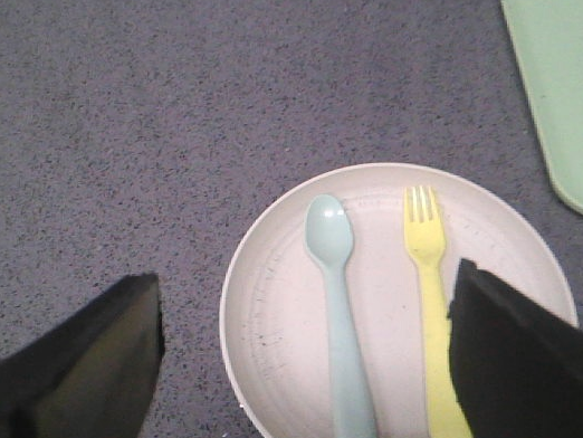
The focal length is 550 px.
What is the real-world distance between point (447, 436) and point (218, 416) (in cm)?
12.7

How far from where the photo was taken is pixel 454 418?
0.300 meters

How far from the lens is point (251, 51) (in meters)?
0.484

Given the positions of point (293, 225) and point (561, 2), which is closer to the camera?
point (293, 225)

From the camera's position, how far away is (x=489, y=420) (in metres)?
0.099

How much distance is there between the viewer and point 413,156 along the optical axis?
15.93 inches

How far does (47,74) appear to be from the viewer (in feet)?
1.641

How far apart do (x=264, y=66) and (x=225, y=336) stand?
251mm

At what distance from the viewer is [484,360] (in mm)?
100

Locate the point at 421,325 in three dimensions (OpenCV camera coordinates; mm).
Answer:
(79, 65, 339)

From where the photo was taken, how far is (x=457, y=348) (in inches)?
4.39

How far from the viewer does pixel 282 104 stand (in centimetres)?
44.6

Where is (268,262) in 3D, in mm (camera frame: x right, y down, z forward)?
(-15, 28, 365)

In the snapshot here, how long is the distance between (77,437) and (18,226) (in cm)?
37.3

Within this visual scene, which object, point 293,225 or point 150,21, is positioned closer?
point 293,225

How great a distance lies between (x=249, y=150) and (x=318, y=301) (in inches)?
5.36

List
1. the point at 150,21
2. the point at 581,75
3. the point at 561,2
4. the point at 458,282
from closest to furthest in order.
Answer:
the point at 458,282 → the point at 581,75 → the point at 561,2 → the point at 150,21

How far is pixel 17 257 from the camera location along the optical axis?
0.398 m

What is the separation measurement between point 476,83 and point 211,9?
26.2 centimetres

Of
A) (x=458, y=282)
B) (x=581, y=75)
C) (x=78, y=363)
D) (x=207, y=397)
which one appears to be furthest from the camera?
(x=581, y=75)

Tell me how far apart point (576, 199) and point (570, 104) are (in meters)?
0.094

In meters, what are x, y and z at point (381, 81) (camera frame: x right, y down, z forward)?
(0.075, -0.114, 0.446)

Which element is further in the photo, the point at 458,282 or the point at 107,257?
the point at 107,257
